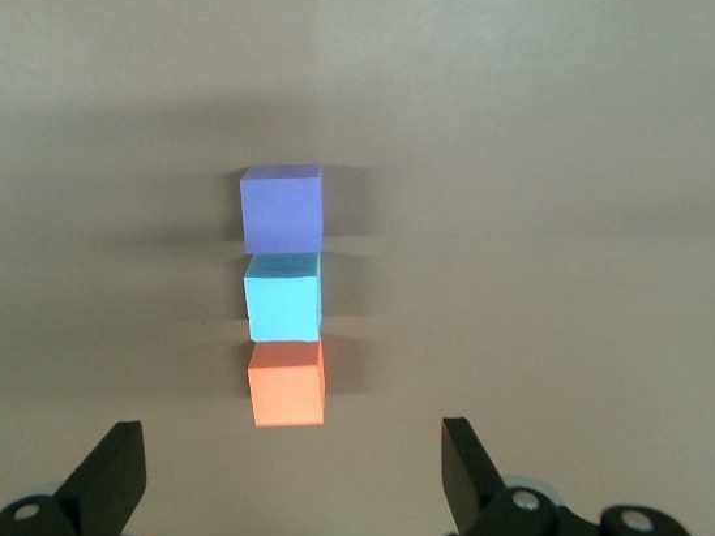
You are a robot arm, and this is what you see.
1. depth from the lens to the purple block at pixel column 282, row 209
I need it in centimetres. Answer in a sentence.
The scene depth at the purple block at pixel column 282, row 209 is 38.2 centimeters.
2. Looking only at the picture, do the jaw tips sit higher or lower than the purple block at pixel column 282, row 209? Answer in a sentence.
The jaw tips are lower in the picture.
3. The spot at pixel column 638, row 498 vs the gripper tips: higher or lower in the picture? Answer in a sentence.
The spot at pixel column 638, row 498 is lower in the picture.
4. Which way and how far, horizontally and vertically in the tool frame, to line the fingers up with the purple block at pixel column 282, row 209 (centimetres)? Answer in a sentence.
In the gripper's frame, pointing the fingers straight at the purple block at pixel column 282, row 209 calls for a shift of 2.1 centimeters left and 6.0 centimeters up.
